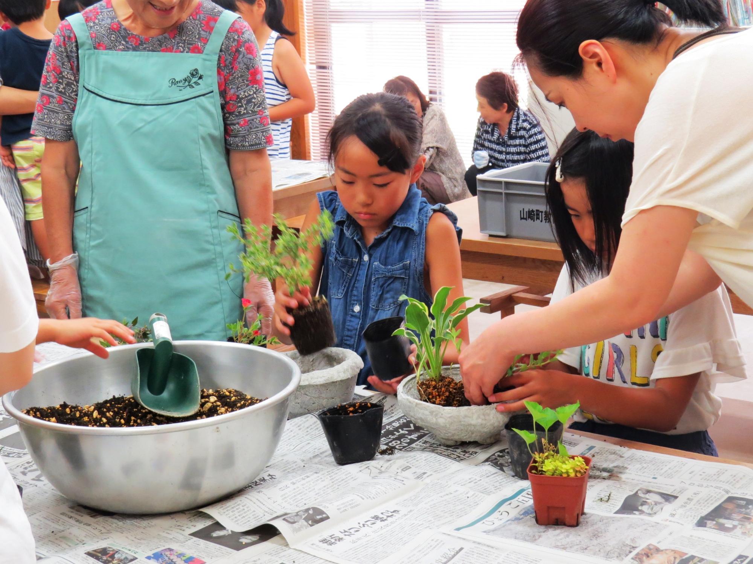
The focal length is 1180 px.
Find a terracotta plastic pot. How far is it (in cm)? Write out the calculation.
Location: (559, 497)
Edge pixels: (536, 513), (590, 470)
Size in pixels = sqrt((590 - 536)^2 + (513 - 470)^2) = 69 px
True size: about 9.4 cm
Depth = focal length * true size / size in pixels = 1180 * 9.4 / 69 = 160.8 cm
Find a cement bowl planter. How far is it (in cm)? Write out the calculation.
Location: (451, 416)
Edge pixels: (397, 396), (500, 432)
Size in pixels = sqrt((500 - 397)^2 + (432 - 396)^2) = 109 px
True size: about 16.7 cm
Depth = focal length * true size / size in pixels = 1180 * 16.7 / 109 = 180.8 cm
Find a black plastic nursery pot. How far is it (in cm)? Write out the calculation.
Location: (352, 431)
Edge pixels: (341, 464), (362, 401)
Size in pixels = sqrt((362 - 341)^2 + (464 - 401)^2) = 66 px
True size: about 10.0 cm
Depth = focal length * true size / size in pixels = 1180 * 10.0 / 66 = 178.8 cm
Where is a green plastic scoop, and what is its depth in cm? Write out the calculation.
Location: (165, 375)
Edge pixels: (150, 316), (176, 416)
Size in pixels = sqrt((176 - 150)^2 + (416 - 316)^2) = 103 px
True size: about 15.4 cm
Depth = focal length * true size / size in pixels = 1180 * 15.4 / 103 = 176.4 cm
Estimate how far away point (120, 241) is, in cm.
236.2
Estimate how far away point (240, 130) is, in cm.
235.5
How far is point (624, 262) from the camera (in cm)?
158.0
